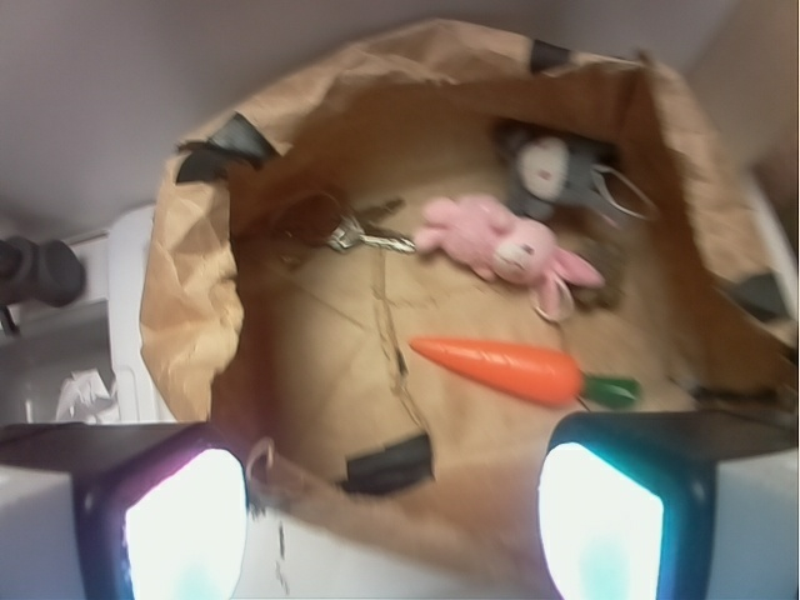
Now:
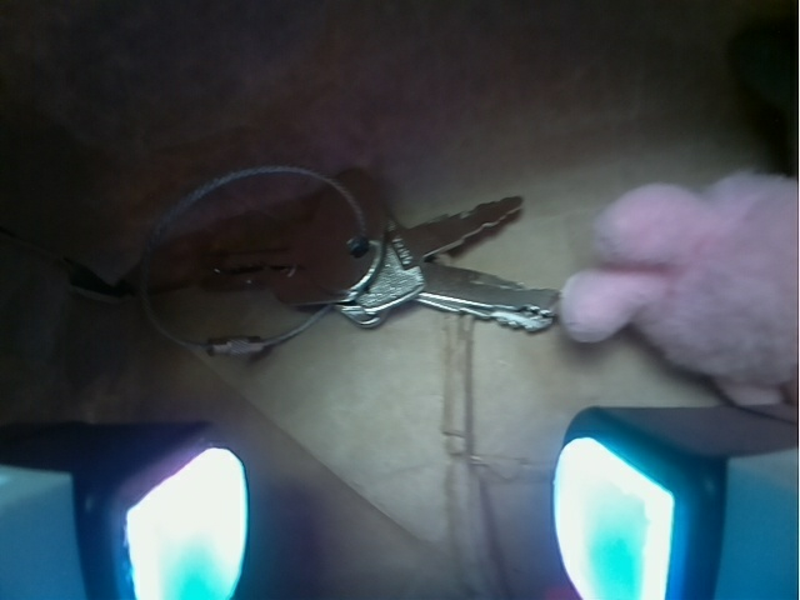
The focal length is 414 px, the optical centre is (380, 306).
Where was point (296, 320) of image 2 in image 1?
[311, 251]
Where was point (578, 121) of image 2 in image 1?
[426, 166]
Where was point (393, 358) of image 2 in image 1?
[353, 264]
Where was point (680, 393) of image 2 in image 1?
[462, 273]
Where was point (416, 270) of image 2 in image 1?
[361, 229]
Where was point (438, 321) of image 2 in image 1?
[370, 250]
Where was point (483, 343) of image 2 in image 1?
[388, 256]
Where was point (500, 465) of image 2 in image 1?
[394, 300]
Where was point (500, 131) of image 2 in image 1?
[395, 170]
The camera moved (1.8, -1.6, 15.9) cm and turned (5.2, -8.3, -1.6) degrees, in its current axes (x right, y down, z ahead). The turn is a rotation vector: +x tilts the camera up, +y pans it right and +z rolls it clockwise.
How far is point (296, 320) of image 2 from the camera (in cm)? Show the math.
Same point in image 1: (311, 251)
Lens distortion: small
With the camera's turn undone = (311, 251) rotated by (-5.2, 8.3, 1.6) degrees = (373, 288)
Shift in x = 373 - 296 = 77 px
Pixels from centre = 373 - 380 = -7 px
Depth = (focal length * move right - pixels from centre * move ahead) / shift = (414 * 1.8 - (-7) * 15.9) / 77 = (745.2 - (-111.3)) / 77 = 856.5 / 77 = 11.1 cm
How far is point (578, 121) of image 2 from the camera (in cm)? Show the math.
Same point in image 1: (426, 166)
Lens distortion: small
With the camera's turn undone = (426, 166) rotated by (-5.2, 8.3, 1.6) degrees = (490, 206)
Shift in x = 490 - 578 = -88 px
Pixels from centre = 490 - 380 = 110 px
Depth = (focal length * move right - pixels from centre * move ahead) / shift = (414 * 1.8 - 110 * 15.9) / (-88) = (745.2 - 1749) / (-88) = -1003.8 / (-88) = 11.4 cm
